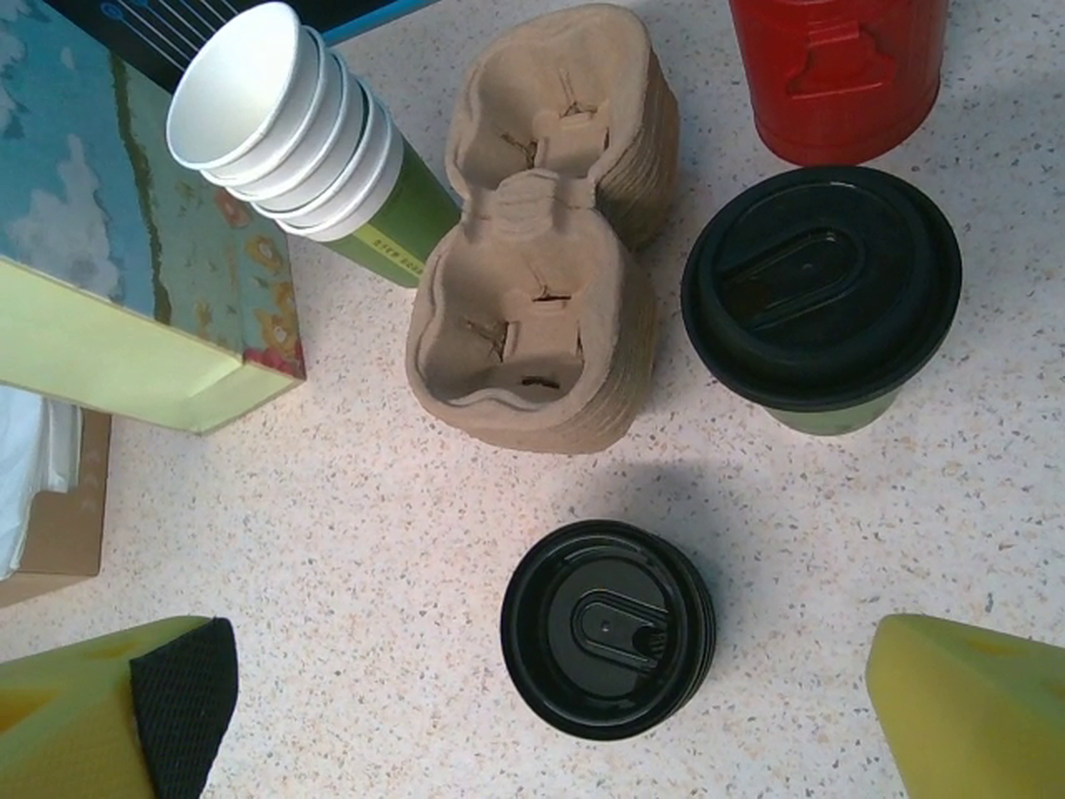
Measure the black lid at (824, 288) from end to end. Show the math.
Real size ≈ 8.6 cm
Opposite edges: (683, 288), (959, 288)
Size in pixels = 959 - 683 = 276 px
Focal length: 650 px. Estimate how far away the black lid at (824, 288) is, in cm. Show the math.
Distance = focal length * real size / size in pixels = 650 * 8.6 / 276 = 20.3 cm
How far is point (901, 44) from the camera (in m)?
0.269
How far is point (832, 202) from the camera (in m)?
0.215
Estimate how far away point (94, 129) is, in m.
0.384
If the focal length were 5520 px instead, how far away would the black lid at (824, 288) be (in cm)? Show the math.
Distance = focal length * real size / size in pixels = 5520 * 8.6 / 276 = 172.0 cm
